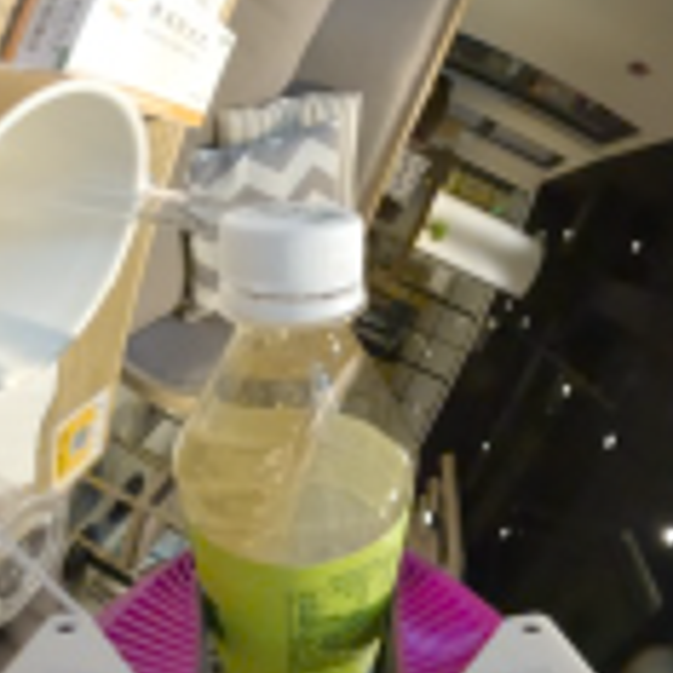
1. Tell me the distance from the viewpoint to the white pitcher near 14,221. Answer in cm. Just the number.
14.3
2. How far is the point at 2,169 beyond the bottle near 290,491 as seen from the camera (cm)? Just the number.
4.3
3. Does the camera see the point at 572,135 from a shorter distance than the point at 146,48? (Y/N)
N
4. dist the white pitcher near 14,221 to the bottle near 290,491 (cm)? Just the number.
13.3
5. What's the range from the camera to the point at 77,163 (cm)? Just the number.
13.9
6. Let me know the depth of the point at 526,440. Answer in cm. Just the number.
435.9
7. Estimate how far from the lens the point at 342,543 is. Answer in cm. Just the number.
9.0
